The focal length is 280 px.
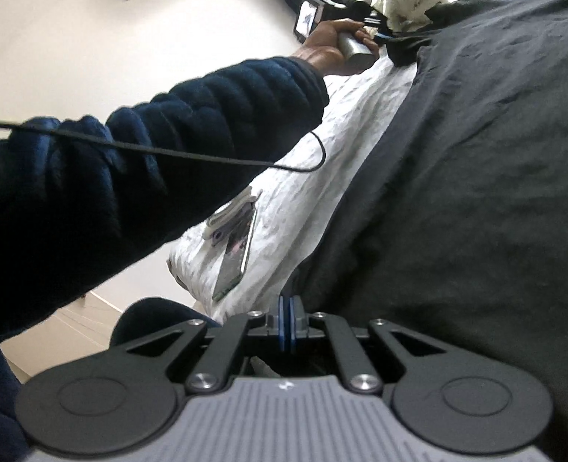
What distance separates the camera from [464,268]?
0.14 m

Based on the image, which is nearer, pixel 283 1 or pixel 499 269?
pixel 499 269

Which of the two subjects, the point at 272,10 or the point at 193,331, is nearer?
the point at 193,331

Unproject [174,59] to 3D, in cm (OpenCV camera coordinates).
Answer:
(-75.1, -118.3, 152.2)

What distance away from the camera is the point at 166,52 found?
148.7cm

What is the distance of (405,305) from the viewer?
15.6cm

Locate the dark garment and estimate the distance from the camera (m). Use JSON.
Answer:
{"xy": [467, 211], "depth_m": 0.153}

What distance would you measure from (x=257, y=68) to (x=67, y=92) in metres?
1.78

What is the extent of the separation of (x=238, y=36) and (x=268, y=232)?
81.90 inches

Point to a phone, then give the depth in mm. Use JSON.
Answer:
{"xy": [235, 248], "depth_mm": 429}

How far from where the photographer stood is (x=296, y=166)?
488mm

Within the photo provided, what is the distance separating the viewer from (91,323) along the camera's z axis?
1383mm

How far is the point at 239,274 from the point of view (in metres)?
0.35

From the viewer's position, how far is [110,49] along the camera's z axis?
1.28 meters

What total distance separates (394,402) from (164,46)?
212.6cm

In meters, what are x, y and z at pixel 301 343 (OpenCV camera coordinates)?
(0.006, 0.040, 0.093)

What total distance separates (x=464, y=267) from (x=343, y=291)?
9.5cm

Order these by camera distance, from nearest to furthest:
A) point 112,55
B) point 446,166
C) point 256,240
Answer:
point 446,166 < point 256,240 < point 112,55

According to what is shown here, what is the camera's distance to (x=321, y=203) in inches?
13.29

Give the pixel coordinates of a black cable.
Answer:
(207, 157)
